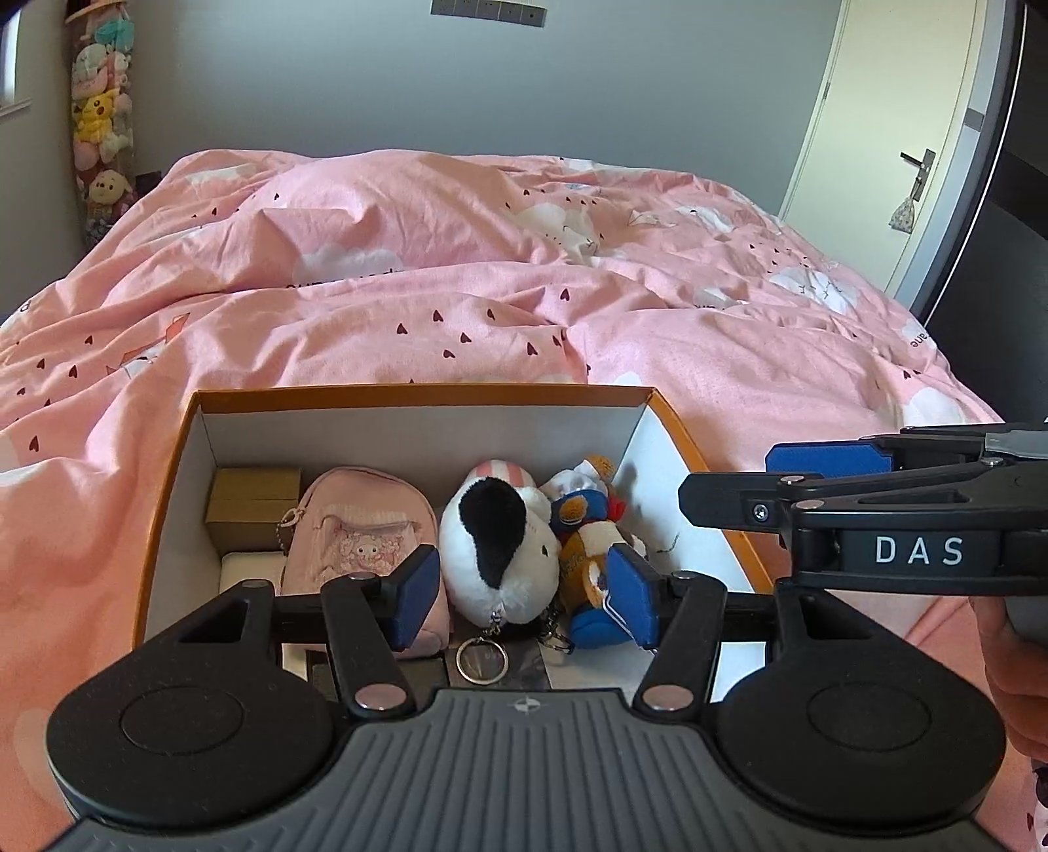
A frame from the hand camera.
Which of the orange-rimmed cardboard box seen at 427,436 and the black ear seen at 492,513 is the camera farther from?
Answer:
The orange-rimmed cardboard box.
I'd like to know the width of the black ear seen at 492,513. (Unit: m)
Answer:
About 0.029 meters.
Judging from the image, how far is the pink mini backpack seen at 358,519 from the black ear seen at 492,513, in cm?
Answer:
About 7.7 centimeters.
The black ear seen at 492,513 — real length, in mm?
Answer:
About 45 millimeters.
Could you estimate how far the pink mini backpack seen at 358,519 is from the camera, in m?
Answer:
About 0.258 meters.
